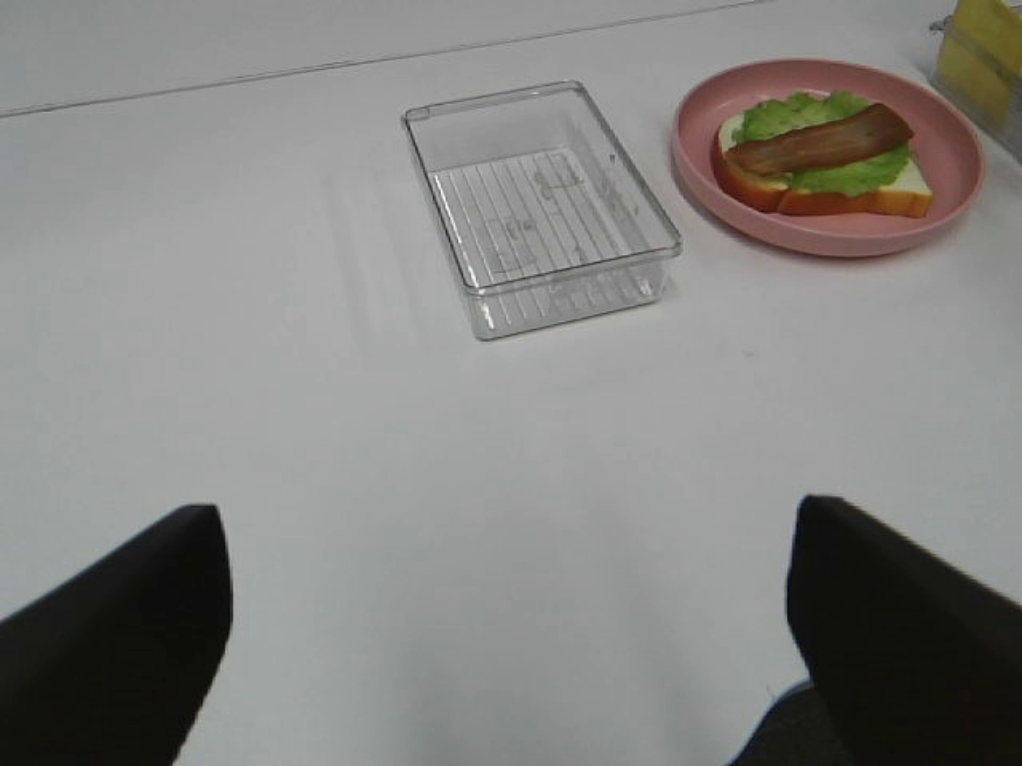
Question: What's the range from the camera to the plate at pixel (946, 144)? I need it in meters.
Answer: Around 0.563 meters.

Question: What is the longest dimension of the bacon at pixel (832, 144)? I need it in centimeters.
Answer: Around 11.8 centimeters, longest side.

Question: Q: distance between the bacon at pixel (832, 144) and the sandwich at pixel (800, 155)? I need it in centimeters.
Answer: ~2.5 centimeters

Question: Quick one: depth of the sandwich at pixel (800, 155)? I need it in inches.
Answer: It's 21.1 inches away.

